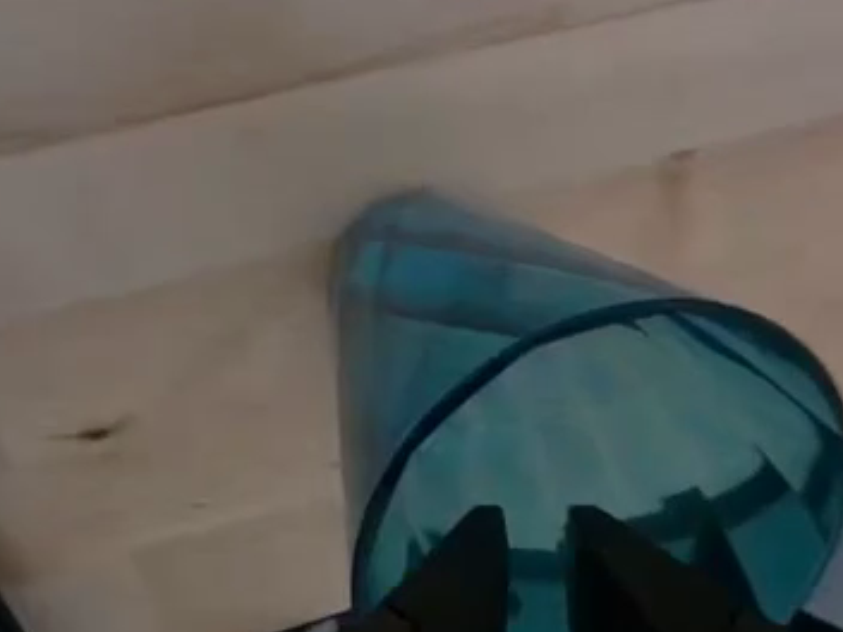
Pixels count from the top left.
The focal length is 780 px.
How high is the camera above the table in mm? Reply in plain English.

It's 254 millimeters up.

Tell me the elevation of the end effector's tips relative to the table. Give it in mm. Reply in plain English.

The drop is 173 millimeters.

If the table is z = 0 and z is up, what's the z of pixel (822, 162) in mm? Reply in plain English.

It's 0 millimeters up.

